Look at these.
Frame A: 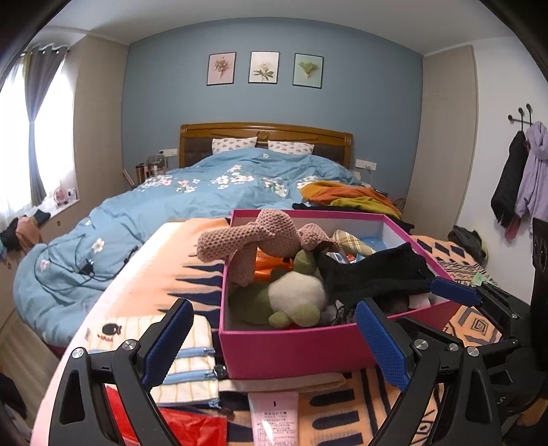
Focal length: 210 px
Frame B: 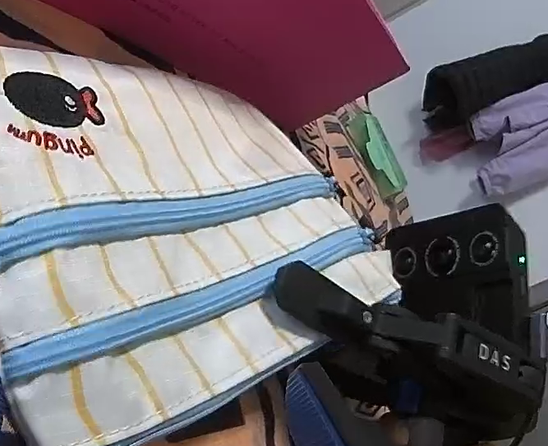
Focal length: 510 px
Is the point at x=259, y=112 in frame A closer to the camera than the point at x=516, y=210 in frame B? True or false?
False
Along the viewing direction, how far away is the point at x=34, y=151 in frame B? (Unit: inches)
Around 5.2 inches
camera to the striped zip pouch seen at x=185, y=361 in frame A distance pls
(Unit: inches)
Around 7.8 inches
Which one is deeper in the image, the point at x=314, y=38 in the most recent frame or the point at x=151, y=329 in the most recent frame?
The point at x=314, y=38 in the most recent frame
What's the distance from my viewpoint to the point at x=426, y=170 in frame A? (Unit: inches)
Around 67.2 inches
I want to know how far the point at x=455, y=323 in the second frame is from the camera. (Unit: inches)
Around 7.0 inches
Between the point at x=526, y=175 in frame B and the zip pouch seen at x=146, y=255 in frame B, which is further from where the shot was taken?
The point at x=526, y=175 in frame B
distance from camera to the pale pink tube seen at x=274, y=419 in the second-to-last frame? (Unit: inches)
Around 5.8 inches
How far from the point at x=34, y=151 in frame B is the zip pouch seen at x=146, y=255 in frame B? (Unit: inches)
Around 1.8 inches
